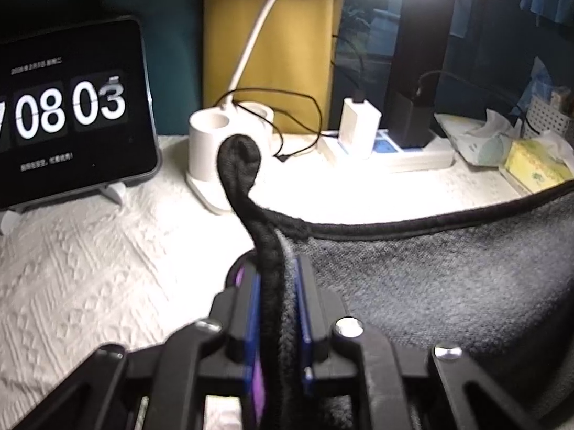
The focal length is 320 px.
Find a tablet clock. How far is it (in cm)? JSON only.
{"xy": [50, 117], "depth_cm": 26.9}
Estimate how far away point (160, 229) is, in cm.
27.9
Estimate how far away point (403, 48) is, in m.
0.508
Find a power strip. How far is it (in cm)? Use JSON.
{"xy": [414, 157], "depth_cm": 38.9}
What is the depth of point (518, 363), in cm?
11.4
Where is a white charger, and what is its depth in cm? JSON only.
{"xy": [360, 123], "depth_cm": 34.2}
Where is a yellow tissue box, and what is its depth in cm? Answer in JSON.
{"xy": [539, 167], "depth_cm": 31.3}
